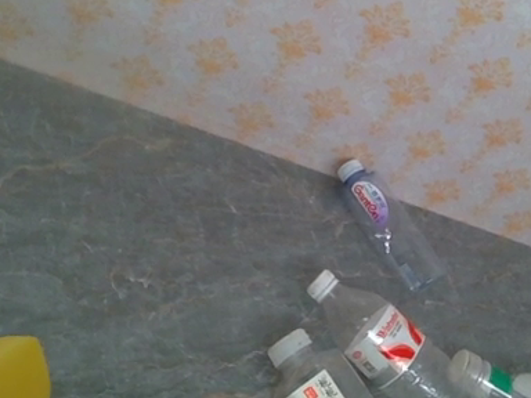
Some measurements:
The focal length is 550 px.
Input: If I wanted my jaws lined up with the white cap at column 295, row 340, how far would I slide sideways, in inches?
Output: 0.7 in left
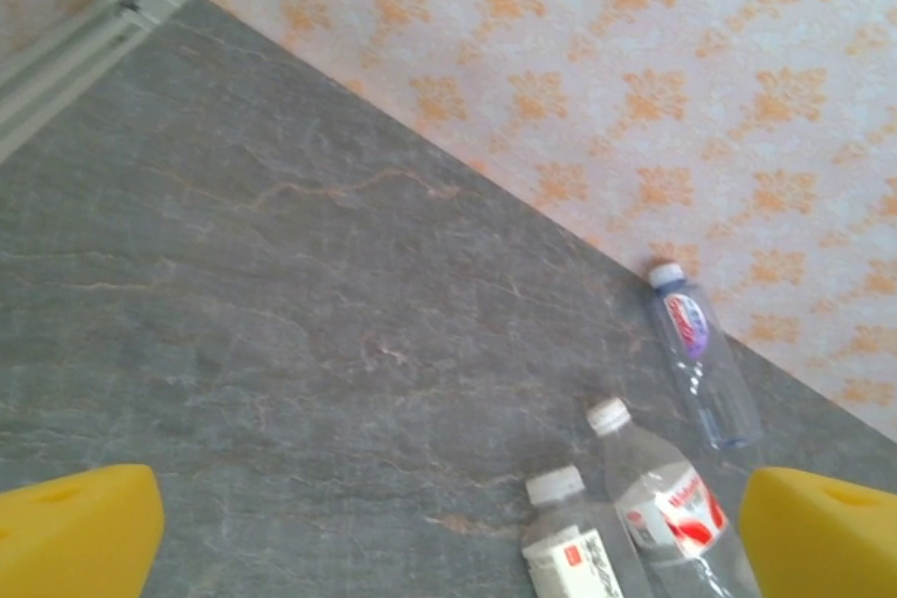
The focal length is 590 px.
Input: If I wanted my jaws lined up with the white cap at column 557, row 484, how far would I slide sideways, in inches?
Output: 3.0 in right
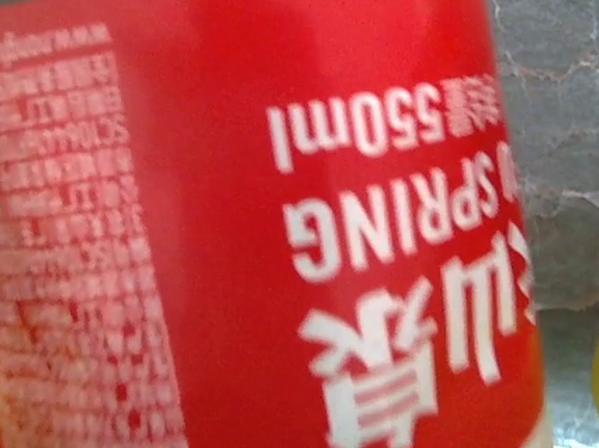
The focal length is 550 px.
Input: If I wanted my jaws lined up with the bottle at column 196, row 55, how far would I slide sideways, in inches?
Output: 0.5 in left
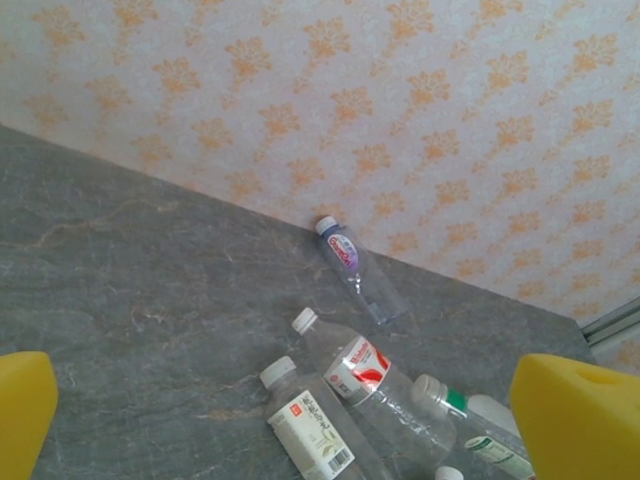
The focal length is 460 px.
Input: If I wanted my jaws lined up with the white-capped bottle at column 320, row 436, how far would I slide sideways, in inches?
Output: 1.5 in right
